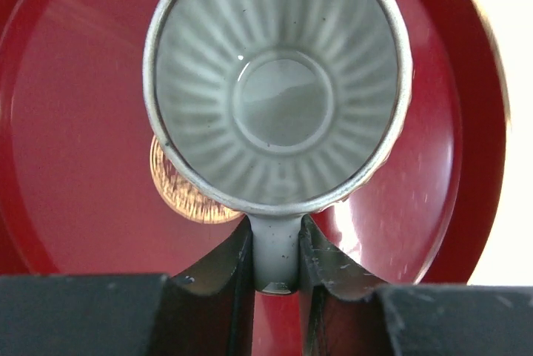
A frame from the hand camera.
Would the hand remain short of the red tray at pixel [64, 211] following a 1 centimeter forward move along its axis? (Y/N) Y
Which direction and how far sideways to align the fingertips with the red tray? 13.4 centimeters to the left
